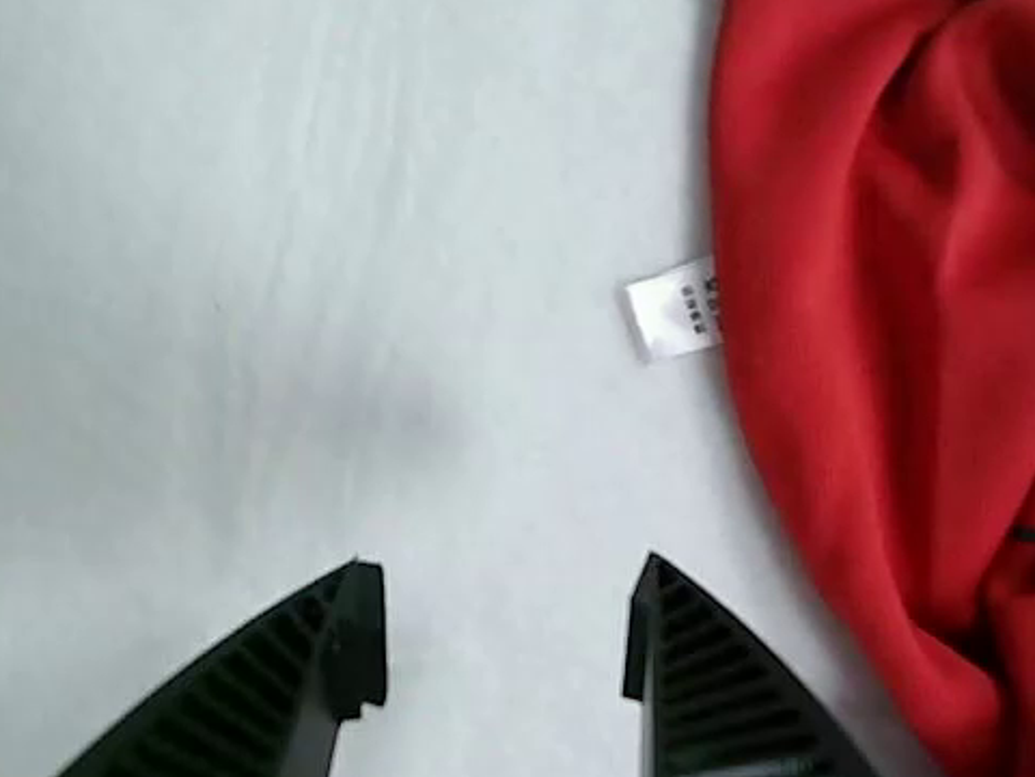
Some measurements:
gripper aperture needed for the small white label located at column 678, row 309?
1.7 cm
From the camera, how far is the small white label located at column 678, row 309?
17.8 cm
